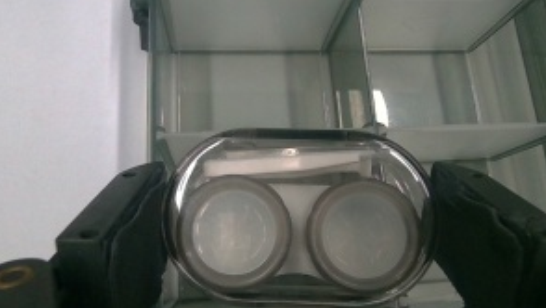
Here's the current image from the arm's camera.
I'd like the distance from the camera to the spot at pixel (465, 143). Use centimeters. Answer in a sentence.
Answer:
From the viewpoint of this photo, the spot at pixel (465, 143) is 13.7 cm away.
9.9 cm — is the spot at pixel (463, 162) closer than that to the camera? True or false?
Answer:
false
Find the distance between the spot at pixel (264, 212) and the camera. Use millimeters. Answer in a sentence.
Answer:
Measured from the camera, the spot at pixel (264, 212) is 78 mm away.
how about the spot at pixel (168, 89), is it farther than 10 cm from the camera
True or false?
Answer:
true
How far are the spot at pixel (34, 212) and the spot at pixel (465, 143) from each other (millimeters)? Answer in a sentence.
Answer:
The spot at pixel (34, 212) and the spot at pixel (465, 143) are 151 mm apart.
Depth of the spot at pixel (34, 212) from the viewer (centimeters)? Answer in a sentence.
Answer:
Looking through the camera, the spot at pixel (34, 212) is about 14.0 cm away.
